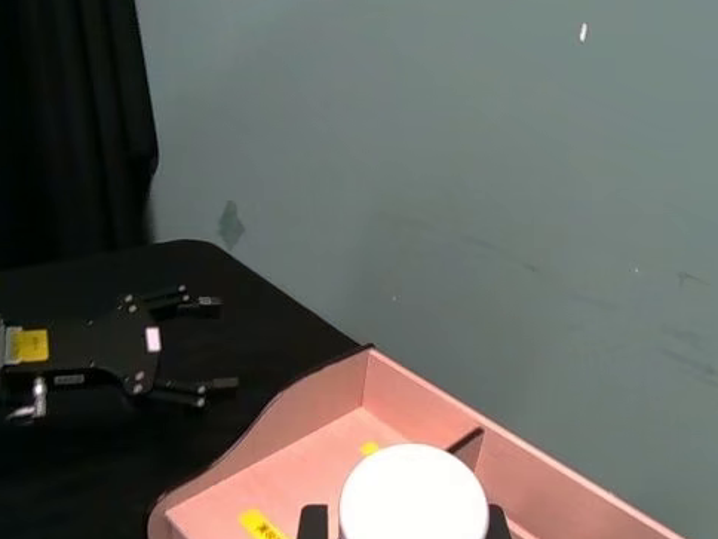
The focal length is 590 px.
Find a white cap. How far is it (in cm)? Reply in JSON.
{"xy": [413, 507], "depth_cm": 13.3}
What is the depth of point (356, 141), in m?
0.624
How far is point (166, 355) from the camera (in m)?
0.639
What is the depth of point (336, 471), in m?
0.401
